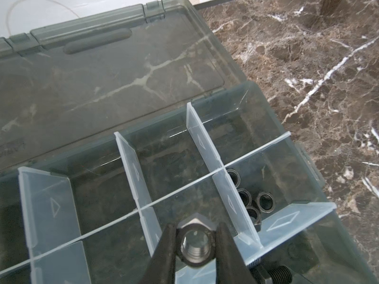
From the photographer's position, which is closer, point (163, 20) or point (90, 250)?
point (90, 250)

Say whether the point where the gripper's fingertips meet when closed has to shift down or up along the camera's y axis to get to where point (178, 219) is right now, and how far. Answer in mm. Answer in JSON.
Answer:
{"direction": "down", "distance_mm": 27}

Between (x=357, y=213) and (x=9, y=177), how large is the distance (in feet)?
1.15

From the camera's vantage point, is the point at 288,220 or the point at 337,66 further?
the point at 337,66

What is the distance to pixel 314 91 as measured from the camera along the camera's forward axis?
227 millimetres

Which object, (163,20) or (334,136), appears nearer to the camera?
(334,136)

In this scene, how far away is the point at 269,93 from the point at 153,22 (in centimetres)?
20.9

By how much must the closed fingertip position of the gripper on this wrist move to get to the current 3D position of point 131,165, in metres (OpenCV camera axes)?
(-0.055, -0.031, 0.047)

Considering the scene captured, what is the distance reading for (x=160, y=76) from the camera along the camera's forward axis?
226 millimetres

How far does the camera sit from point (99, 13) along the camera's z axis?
243 millimetres

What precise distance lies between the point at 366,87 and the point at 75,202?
1.368 ft

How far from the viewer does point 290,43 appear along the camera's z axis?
0.25m

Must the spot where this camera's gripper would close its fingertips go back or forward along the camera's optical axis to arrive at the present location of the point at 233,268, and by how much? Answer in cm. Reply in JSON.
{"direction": "back", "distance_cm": 3.3}

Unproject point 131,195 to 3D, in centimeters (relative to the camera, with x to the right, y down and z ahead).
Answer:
(-6.3, 5.5, 17.7)

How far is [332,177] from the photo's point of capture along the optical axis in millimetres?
190

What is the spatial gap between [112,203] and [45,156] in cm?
9.4

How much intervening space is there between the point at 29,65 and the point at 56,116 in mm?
90

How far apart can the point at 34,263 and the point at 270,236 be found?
0.550 ft

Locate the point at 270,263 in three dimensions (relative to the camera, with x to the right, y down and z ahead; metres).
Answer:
(0.083, 0.117, 0.161)

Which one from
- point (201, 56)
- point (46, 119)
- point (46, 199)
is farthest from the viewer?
point (201, 56)

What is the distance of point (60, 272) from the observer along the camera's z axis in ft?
0.41

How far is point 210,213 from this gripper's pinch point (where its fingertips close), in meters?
0.08

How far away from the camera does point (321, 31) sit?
0.27 m

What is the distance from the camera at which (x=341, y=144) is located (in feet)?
0.67

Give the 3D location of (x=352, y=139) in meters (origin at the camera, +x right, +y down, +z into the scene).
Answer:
(0.219, -0.003, 0.206)

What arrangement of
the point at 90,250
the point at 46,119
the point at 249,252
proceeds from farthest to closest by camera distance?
the point at 46,119 → the point at 90,250 → the point at 249,252

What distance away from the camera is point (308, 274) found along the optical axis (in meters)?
0.16
